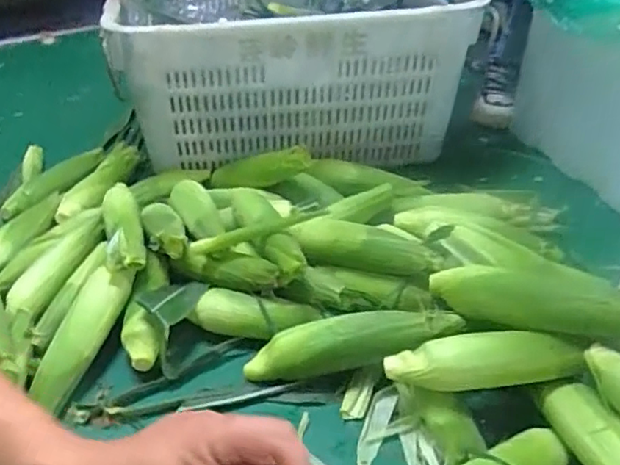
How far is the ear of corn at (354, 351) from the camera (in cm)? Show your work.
Opposite edges: (244, 367), (465, 321)
Real size ≈ 26.4 cm
Apparent size = √((465 − 244)² + (367 − 321)²) = 226 px
Focal length ≈ 590 px
Distance = focal length × real size ÷ apparent size = 590 × 26.4 ÷ 226 = 68.9 cm
